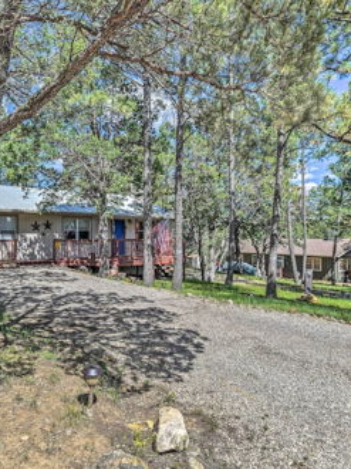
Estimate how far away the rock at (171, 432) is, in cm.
269.5
